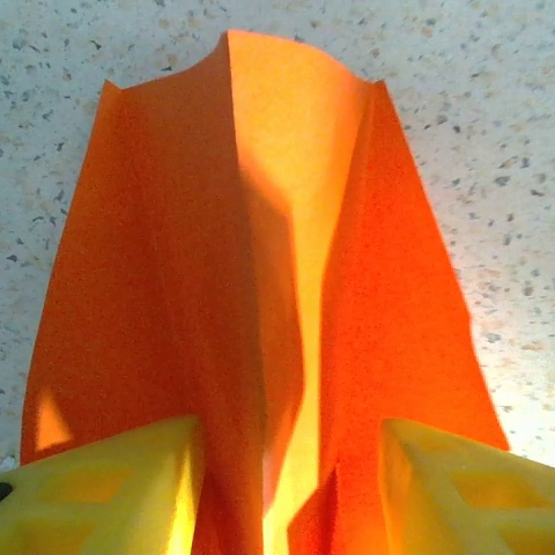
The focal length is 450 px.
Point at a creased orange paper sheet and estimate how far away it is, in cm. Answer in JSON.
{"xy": [252, 280], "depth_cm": 9.7}
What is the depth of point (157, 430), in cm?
8.2
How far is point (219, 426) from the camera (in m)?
0.10
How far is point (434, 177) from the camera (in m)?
0.14
